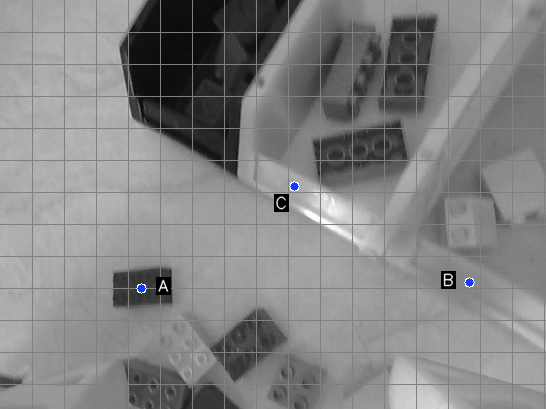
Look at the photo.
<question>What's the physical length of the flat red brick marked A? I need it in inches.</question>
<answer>2.0 in</answer>
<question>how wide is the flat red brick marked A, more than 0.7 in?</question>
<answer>yes</answer>
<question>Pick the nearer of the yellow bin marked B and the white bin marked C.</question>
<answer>the yellow bin</answer>
